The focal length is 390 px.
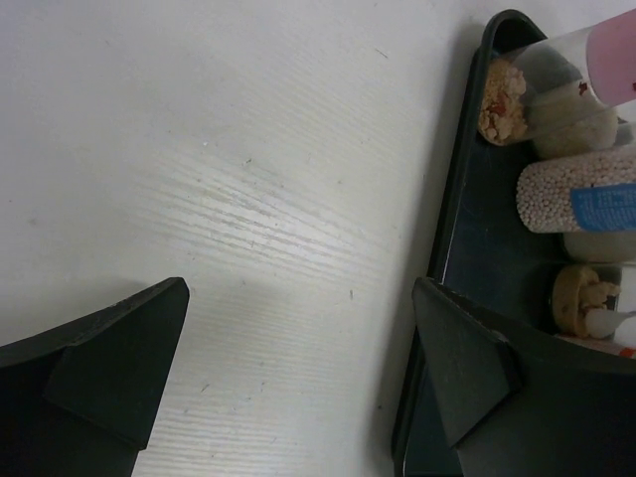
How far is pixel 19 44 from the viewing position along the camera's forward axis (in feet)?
0.48

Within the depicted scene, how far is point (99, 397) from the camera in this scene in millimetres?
91

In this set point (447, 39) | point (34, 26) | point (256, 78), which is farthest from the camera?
point (447, 39)

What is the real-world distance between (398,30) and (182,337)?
0.22 metres

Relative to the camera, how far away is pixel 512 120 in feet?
0.89

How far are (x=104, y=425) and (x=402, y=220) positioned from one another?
7.75 inches

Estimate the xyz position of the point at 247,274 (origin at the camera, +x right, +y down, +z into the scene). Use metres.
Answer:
(-0.031, 0.015, 0.193)

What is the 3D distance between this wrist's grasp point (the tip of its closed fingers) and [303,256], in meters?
0.06

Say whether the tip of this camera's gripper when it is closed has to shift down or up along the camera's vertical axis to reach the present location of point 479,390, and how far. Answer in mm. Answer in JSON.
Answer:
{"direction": "down", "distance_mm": 18}

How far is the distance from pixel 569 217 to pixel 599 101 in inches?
3.32

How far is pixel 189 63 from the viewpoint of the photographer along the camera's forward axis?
0.586 ft

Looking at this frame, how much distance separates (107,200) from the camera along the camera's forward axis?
6.36 inches

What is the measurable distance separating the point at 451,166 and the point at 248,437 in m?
0.20

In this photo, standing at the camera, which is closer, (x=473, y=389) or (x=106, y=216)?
(x=473, y=389)

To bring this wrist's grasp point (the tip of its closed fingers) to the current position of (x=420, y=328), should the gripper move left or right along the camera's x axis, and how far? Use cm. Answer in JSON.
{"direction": "right", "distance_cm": 4.5}

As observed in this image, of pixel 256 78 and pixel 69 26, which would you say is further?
pixel 256 78

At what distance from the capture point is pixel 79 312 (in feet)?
0.51

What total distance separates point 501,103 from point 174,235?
0.769 ft

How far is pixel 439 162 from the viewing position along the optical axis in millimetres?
264

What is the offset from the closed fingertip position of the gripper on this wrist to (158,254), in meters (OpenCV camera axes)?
(-0.063, -0.012, 0.022)

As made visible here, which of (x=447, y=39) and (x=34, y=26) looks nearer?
(x=34, y=26)

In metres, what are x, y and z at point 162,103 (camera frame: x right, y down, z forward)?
(-0.066, -0.063, 0.173)

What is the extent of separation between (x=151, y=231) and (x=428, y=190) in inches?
6.91

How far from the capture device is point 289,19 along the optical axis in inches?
8.10

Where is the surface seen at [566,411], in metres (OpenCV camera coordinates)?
(0.040, 0.026, 0.060)

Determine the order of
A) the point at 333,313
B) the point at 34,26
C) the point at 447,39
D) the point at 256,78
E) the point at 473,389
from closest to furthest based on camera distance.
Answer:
the point at 473,389
the point at 34,26
the point at 256,78
the point at 333,313
the point at 447,39

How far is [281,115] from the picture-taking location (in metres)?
0.20
